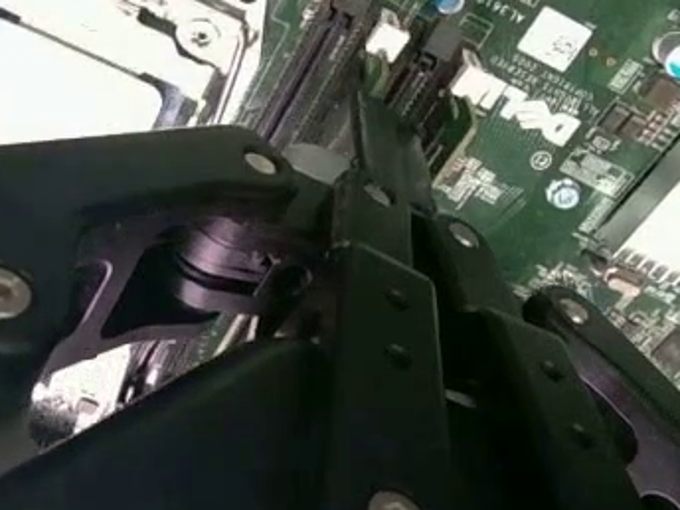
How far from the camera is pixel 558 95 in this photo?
0.18 m

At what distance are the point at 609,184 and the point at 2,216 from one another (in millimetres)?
157

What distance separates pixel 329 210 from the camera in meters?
0.13

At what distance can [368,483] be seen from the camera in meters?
0.07

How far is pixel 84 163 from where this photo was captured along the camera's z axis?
3.78 inches

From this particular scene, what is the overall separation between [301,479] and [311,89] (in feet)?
0.40

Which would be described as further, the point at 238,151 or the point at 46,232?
the point at 238,151

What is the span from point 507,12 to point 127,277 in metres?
0.11

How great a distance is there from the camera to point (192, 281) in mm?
113

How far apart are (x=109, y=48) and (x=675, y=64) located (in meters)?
0.12

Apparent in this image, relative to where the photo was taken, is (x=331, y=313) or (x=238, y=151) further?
(x=238, y=151)

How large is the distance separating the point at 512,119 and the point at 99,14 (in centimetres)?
9.9

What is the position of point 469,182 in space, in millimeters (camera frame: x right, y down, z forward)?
(33, -18, 199)

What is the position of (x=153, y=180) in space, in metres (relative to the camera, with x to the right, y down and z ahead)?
(-0.024, -0.010, 0.100)

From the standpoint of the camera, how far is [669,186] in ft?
0.62

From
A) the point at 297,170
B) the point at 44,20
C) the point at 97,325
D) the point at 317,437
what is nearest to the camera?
the point at 317,437

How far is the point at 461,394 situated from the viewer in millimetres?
105

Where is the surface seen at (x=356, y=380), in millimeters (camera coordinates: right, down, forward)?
(2, 13, 82)

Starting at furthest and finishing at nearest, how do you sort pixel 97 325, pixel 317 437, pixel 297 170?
pixel 297 170
pixel 97 325
pixel 317 437

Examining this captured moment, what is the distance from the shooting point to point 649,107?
0.18 meters

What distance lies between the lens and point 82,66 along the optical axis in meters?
0.17

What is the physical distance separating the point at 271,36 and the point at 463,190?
63 mm
